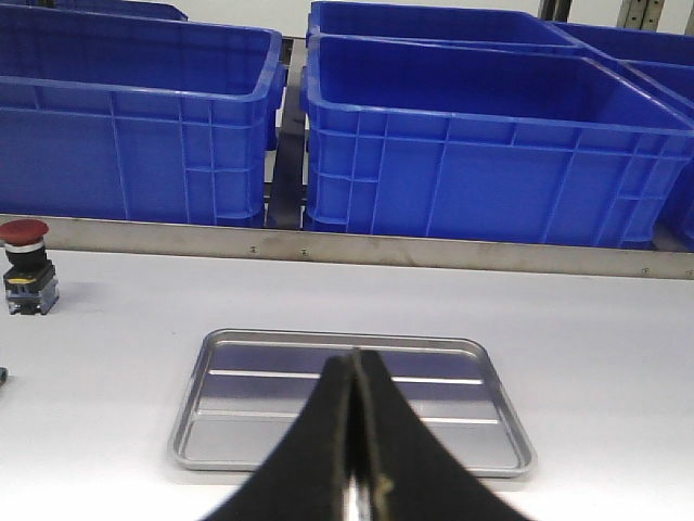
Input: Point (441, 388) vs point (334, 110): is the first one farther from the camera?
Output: no
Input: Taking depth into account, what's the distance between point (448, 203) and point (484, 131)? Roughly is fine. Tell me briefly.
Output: Somewhere around 9cm.
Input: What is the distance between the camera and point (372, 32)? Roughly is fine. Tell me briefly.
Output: 107cm, roughly.
